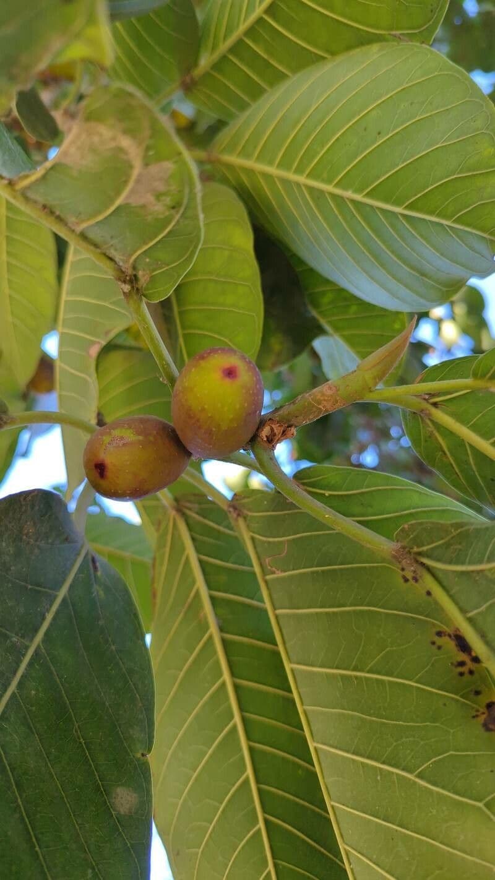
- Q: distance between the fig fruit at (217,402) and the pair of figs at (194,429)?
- 0.7 cm or so.
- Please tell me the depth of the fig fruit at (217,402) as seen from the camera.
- It's 18.0 cm away.
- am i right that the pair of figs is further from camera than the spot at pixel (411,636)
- No.
